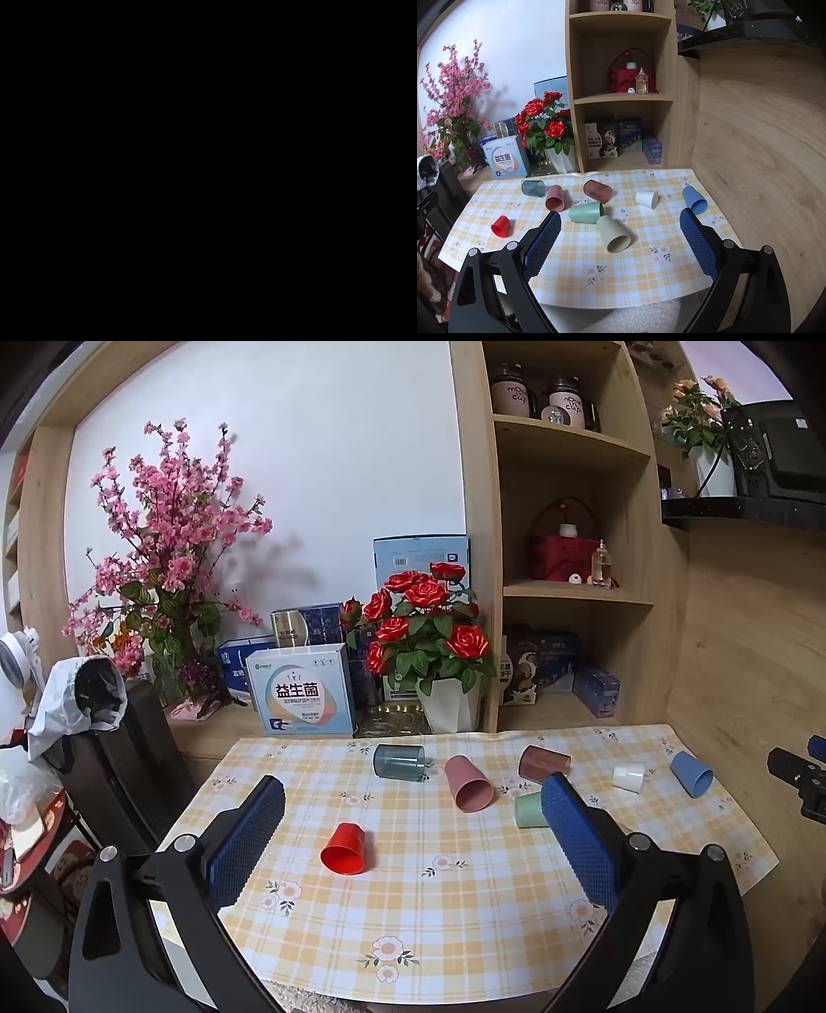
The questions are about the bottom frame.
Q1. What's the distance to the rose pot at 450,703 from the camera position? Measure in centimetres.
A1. Looks like 71.7cm.

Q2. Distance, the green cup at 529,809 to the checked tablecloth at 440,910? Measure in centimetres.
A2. About 21.4cm apart.

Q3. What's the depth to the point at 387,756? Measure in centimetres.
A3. Somewhere near 61.3cm.

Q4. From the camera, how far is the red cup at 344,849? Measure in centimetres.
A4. Its depth is about 43.2cm.

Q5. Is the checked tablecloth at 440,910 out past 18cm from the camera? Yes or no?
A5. Yes

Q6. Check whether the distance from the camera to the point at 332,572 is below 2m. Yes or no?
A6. Yes

